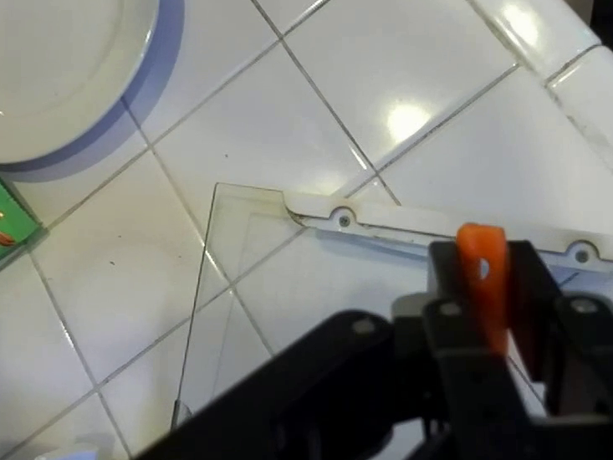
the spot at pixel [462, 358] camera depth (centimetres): 10.1
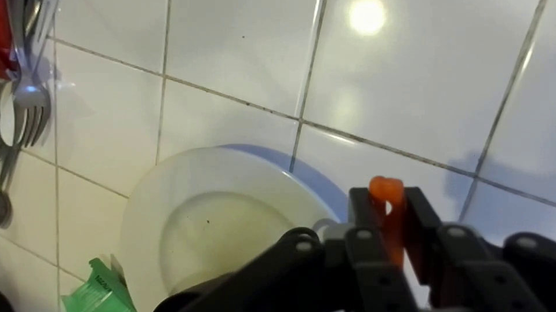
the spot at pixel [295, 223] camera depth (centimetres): 27.4
